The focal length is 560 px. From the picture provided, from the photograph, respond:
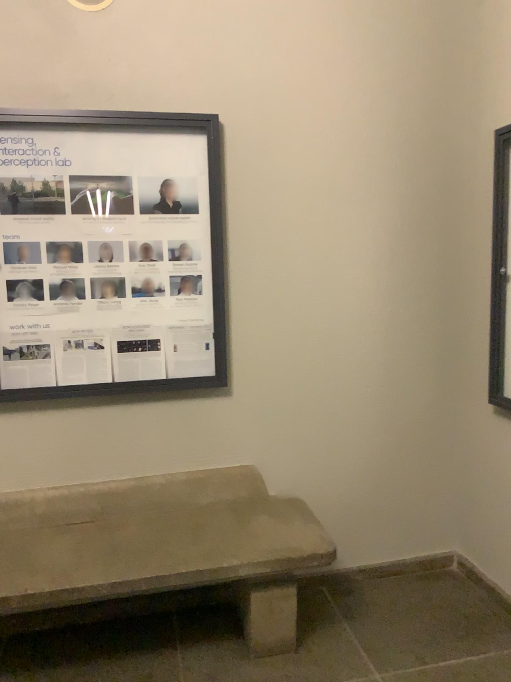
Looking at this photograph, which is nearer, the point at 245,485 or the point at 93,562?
the point at 93,562

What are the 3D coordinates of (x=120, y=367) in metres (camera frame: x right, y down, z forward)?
(-0.56, 0.14, 2.35)

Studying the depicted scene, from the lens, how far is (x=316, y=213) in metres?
2.47

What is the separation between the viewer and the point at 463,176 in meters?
2.53

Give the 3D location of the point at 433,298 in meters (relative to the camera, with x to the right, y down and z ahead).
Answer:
(0.84, -0.16, 2.62)

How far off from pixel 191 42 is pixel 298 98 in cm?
49

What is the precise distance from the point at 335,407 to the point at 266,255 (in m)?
0.76

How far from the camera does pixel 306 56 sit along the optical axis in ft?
7.84

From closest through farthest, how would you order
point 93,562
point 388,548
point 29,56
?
point 93,562, point 29,56, point 388,548

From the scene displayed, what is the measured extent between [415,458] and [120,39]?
223 cm

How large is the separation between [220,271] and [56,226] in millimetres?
689

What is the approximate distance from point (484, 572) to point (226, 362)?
4.93 ft

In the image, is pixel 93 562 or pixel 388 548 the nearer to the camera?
pixel 93 562

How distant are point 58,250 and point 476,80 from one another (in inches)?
75.0

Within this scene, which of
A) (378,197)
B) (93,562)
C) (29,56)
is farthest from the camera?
(378,197)

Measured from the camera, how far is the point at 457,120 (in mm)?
2512

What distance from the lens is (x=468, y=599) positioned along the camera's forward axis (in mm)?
2467

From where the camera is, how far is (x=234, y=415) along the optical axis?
249 cm

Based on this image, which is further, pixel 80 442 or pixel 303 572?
pixel 80 442

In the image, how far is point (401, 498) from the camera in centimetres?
270

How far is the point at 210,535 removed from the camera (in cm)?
217

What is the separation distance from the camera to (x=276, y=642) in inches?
84.6

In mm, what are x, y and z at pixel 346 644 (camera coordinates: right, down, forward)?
(358, 1214, 2201)
